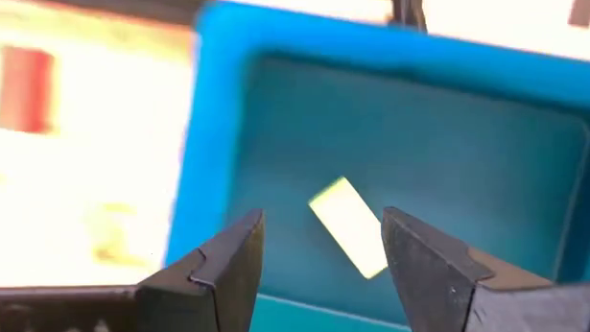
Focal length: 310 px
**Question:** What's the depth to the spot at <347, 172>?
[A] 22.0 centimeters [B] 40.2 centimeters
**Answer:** A

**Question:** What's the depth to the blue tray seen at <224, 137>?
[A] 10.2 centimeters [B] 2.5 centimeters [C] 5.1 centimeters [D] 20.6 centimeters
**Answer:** D

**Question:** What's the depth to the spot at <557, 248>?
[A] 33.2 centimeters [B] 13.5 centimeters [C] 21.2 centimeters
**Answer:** C

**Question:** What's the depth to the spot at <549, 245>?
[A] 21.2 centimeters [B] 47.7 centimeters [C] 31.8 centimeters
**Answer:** A

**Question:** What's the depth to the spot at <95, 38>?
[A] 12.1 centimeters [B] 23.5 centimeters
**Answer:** B

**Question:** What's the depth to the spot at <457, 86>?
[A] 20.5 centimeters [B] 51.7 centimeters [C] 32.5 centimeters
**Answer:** A

